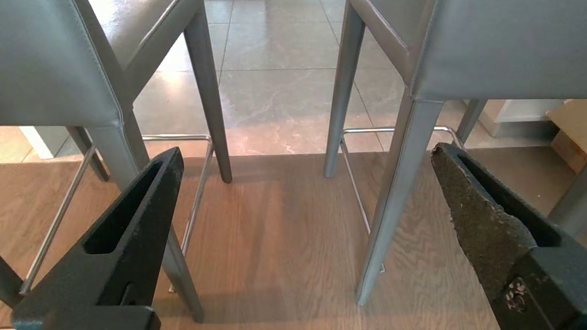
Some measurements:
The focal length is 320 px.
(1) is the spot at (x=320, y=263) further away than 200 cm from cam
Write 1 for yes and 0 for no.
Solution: 0
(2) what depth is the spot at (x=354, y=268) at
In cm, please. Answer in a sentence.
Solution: The depth of the spot at (x=354, y=268) is 80.4 cm.
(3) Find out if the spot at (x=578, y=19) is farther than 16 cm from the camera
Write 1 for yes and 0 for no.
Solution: 1
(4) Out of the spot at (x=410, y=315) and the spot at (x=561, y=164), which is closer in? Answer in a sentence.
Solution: Comparing the spot at (x=410, y=315) and the spot at (x=561, y=164), the smaller distance from the camera belongs to the spot at (x=410, y=315).
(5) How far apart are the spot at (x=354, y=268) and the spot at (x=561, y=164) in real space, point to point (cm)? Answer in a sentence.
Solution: The vector from the spot at (x=354, y=268) to the spot at (x=561, y=164) has a length of 83.6 cm.
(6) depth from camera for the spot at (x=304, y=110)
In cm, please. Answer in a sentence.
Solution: Measured from the camera, the spot at (x=304, y=110) is 128.0 cm away.
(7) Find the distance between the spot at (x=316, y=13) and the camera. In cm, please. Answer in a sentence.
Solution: The spot at (x=316, y=13) has a depth from the camera of 206.3 cm.
